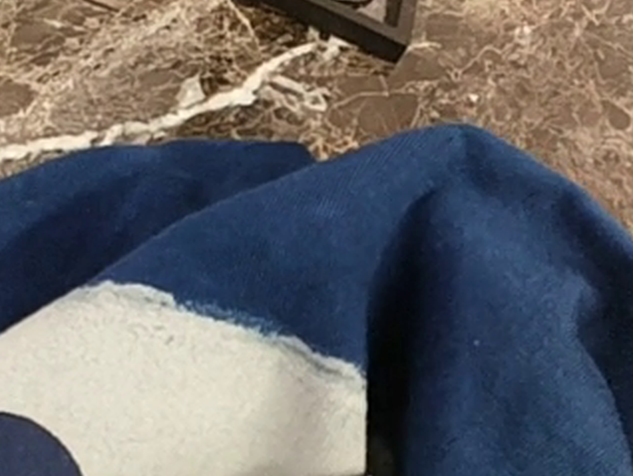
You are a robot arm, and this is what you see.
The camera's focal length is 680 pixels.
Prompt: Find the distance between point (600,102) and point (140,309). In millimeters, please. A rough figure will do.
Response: 245

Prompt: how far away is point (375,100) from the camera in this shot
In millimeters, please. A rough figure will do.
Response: 239

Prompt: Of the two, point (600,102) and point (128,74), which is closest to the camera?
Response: point (128,74)

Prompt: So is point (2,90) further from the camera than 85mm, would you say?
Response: yep

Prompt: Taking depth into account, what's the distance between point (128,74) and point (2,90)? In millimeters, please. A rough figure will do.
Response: 41

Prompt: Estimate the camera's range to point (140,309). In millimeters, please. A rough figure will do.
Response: 110

